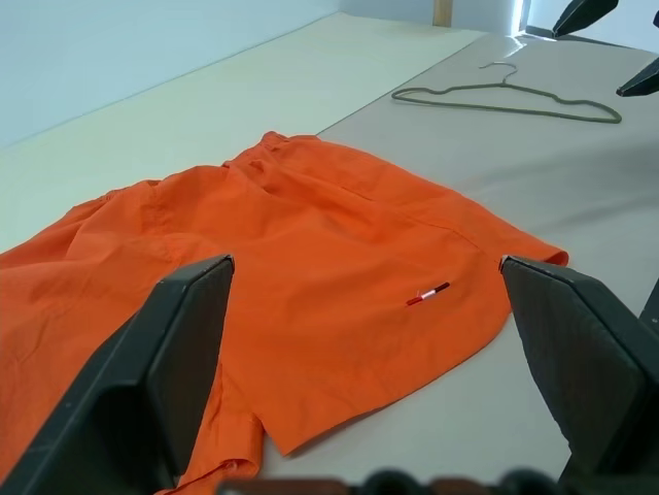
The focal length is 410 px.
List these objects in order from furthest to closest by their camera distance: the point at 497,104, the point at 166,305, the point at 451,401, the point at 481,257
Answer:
the point at 497,104, the point at 481,257, the point at 451,401, the point at 166,305

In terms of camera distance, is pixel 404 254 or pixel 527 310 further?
pixel 404 254

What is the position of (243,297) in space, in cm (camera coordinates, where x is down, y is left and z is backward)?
(3.7, 6.3, -29.6)

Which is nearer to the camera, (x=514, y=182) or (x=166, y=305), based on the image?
(x=166, y=305)

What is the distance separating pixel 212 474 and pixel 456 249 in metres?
0.232

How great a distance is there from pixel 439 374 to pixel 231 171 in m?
0.281

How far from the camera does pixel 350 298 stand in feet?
0.968

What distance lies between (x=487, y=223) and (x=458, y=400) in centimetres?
16.2

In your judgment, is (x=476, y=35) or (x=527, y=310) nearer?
(x=527, y=310)

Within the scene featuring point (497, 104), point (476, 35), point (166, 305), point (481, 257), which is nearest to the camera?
point (166, 305)

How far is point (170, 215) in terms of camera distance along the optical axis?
37.2 cm

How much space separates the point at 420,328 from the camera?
27.5cm

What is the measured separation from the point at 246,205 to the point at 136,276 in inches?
4.72

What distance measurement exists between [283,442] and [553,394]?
0.561 ft

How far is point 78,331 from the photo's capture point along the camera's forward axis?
26.8cm

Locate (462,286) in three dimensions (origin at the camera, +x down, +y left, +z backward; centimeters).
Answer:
(3.0, -9.8, -29.9)

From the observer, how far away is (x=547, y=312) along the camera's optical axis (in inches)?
3.33

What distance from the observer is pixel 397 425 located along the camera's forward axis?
0.756 ft

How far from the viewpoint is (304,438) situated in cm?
21.8

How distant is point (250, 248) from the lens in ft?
1.143

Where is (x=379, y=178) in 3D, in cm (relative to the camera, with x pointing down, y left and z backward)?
(-6.7, -4.9, -40.7)

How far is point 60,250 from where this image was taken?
13.61 inches

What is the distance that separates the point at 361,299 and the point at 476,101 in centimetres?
36.7
